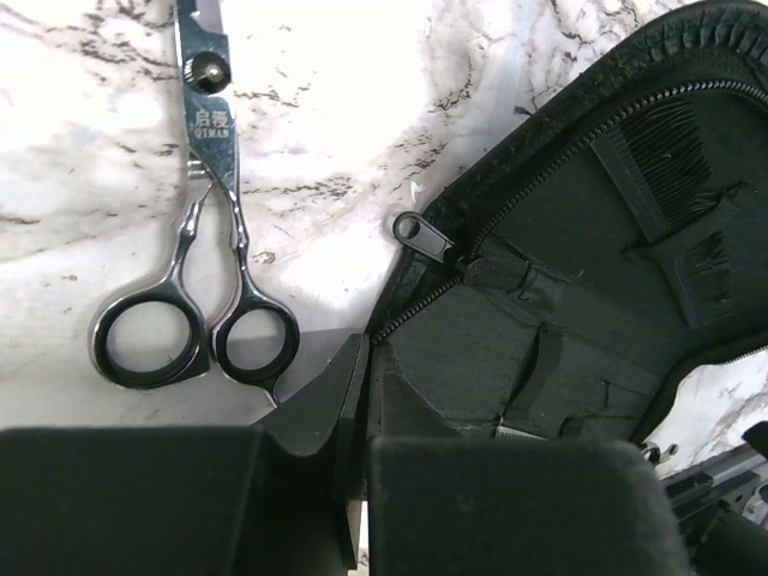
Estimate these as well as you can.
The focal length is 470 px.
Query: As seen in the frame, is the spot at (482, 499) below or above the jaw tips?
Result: below
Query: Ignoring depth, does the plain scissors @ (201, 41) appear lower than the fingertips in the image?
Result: no
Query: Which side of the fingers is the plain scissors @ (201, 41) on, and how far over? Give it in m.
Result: left by 0.033 meters
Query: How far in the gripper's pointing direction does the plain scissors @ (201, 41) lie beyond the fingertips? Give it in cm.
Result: 2.4 centimeters
